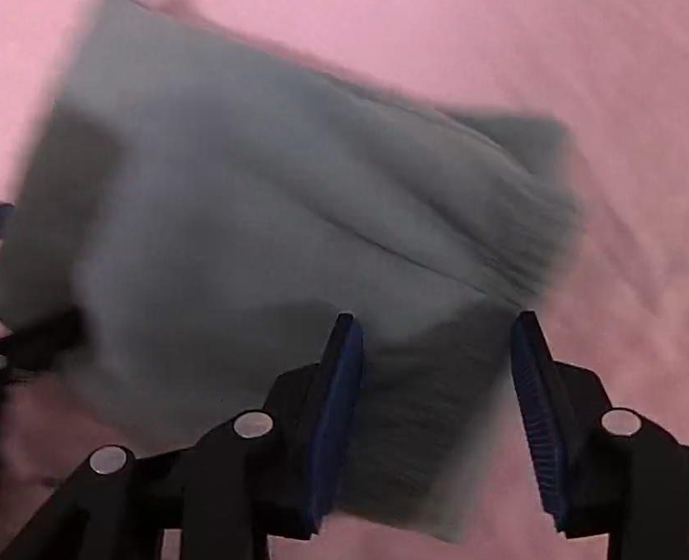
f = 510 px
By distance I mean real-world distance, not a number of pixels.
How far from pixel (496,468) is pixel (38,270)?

around 7.6 inches

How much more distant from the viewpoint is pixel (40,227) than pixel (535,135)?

around 1.6 inches

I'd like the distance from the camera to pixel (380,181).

around 5.6 inches

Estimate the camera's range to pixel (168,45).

around 7.2 inches

